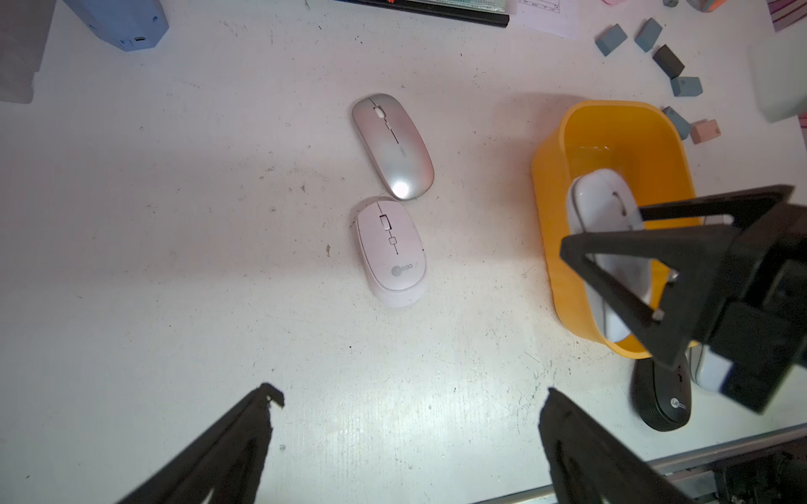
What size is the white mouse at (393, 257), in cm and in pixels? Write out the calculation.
Physical size: about 9.9 cm
Opposite edges: (379, 201), (406, 305)
Size in the image = sqrt((406 - 379)^2 + (305 - 201)^2) = 107 px
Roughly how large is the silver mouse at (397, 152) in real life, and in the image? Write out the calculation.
Physical size: about 11.1 cm
Opposite edges: (370, 96), (419, 195)
Size in the image = sqrt((419 - 370)^2 + (195 - 96)^2) = 110 px
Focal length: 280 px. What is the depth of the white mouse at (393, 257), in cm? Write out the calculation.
Distance = focal length * physical size / size in the image = 280 * 9.9 / 107 = 25.9 cm
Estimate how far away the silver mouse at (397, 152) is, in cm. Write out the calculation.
Distance = focal length * physical size / size in the image = 280 * 11.1 / 110 = 28.3 cm
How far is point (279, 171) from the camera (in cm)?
27.9
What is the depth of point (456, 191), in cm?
31.8
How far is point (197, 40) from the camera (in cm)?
28.0
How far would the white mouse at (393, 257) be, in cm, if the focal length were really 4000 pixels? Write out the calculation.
Distance = focal length * physical size / size in the image = 4000 * 9.9 / 107 = 370.1 cm
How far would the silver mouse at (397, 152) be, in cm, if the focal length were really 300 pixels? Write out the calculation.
Distance = focal length * physical size / size in the image = 300 * 11.1 / 110 = 30.3 cm
